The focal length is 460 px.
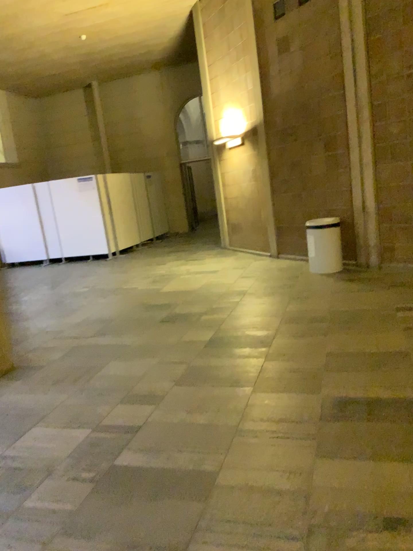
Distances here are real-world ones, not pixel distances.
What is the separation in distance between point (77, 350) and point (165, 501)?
2484 mm

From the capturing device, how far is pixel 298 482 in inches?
83.3

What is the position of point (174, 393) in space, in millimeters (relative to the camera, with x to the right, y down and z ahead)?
(-219, 871, 3213)

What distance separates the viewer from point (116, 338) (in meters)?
4.60

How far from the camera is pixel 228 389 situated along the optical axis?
3178mm

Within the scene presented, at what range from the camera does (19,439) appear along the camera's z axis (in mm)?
2846

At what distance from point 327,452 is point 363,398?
0.63m

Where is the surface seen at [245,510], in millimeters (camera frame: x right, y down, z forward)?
(172, 1041, 1985)

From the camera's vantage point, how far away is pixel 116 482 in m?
2.30

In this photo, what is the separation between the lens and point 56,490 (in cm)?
229

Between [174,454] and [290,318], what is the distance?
236 centimetres

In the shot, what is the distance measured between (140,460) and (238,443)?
540 millimetres

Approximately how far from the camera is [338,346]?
3703 mm

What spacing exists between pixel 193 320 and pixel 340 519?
3.10 m

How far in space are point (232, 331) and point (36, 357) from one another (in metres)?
1.85

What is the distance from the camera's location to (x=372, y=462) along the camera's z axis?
7.17 feet

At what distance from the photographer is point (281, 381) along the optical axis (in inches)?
126

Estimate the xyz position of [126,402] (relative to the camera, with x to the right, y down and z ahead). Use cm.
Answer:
(-54, 92, 317)
